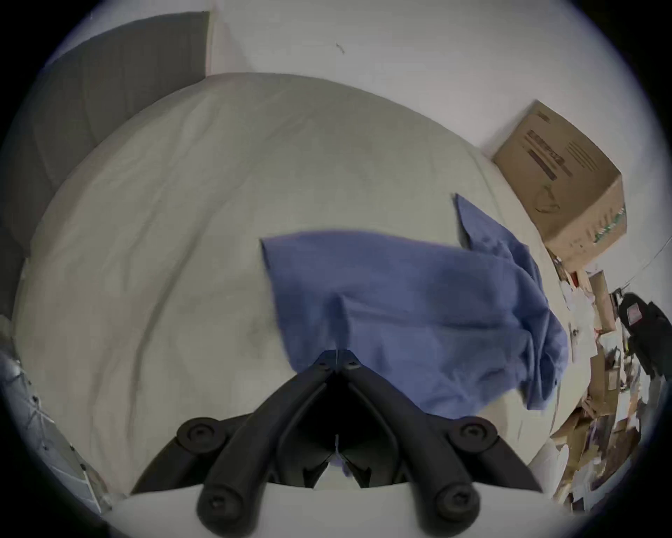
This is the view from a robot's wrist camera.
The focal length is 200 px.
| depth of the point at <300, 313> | 6.1 inches. |
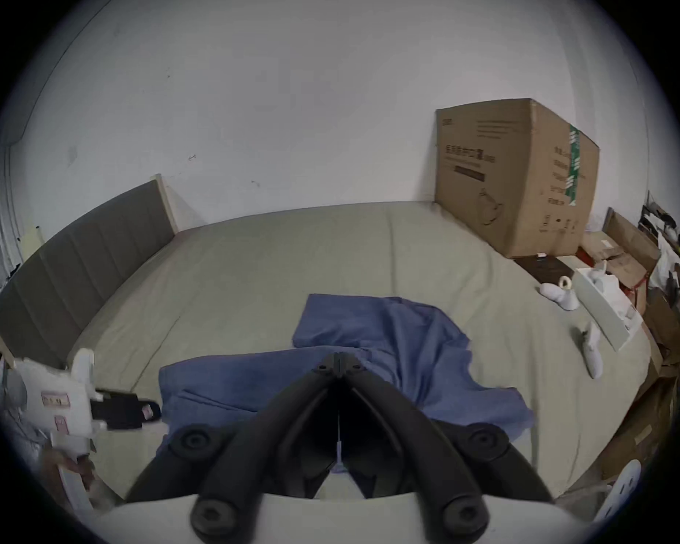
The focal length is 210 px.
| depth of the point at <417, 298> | 16.2 inches. |
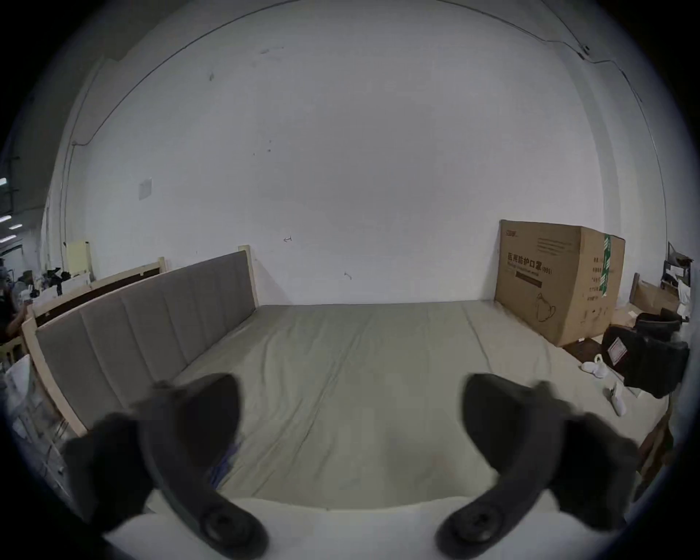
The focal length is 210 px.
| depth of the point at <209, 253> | 47.0 inches. |
